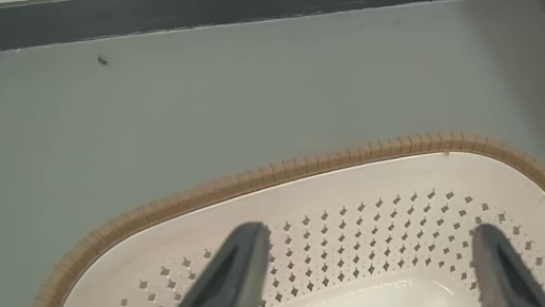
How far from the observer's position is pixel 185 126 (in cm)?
50.9

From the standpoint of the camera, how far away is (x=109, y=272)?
27.9 centimetres

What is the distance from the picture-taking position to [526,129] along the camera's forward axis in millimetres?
504

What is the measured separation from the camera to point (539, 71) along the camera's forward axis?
0.55 metres

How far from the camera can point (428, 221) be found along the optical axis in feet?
1.17

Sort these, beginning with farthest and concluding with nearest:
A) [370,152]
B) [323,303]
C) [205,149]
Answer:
[205,149]
[323,303]
[370,152]

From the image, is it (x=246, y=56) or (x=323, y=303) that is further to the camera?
(x=246, y=56)

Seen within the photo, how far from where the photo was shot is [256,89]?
1.761 ft

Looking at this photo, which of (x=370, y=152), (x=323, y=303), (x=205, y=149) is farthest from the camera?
(x=205, y=149)

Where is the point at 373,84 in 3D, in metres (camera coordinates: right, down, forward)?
(0.107, -0.072, 0.540)

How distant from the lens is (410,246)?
0.38m

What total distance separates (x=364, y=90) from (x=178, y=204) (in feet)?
1.00

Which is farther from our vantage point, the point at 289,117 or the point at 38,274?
the point at 289,117

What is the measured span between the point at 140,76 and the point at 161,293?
28.5 centimetres

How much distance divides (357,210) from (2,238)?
294mm

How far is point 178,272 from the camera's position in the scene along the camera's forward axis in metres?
0.31

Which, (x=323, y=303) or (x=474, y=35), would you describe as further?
(x=474, y=35)

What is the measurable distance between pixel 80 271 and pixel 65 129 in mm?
272

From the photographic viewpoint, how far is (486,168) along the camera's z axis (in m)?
0.31

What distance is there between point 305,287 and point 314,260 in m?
0.04

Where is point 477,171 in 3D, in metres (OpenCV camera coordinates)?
(0.131, 0.010, 0.316)

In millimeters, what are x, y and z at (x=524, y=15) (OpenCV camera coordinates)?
(305, -171, 604)

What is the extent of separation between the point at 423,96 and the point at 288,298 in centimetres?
26.6
